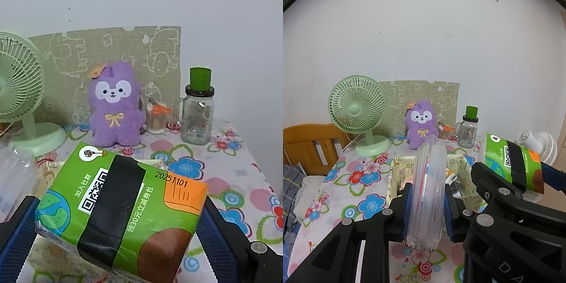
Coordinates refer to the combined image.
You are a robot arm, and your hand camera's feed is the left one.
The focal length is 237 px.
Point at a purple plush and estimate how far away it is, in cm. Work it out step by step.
Position in the image: (115, 109)
Edge pixels: (91, 106), (141, 102)
Size in pixels = sqrt((141 - 91)^2 + (106 - 102)^2) = 50 px
Physical size: about 12.7 cm
Depth = focal length * physical size / size in pixels = 237 * 12.7 / 50 = 60.2 cm
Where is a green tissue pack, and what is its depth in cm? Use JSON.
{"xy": [123, 208], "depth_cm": 10.0}
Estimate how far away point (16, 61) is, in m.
0.430
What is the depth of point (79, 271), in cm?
27.5
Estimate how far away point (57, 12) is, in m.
0.572
